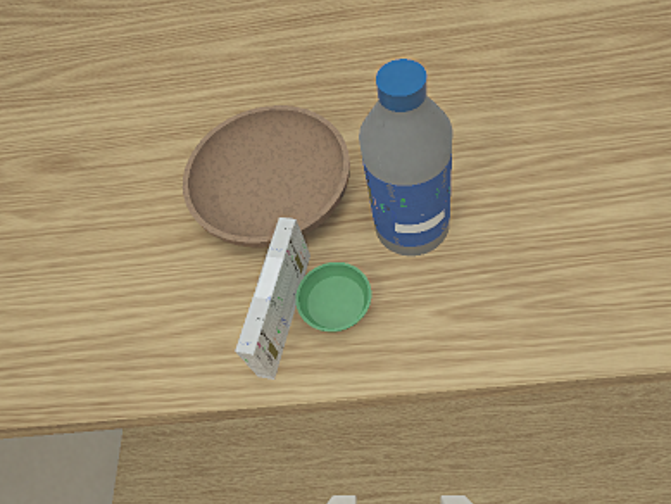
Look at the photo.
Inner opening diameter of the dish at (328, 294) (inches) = 2.1
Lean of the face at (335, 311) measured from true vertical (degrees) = 90
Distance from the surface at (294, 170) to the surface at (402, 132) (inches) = 7.3
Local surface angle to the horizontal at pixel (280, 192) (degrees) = 0
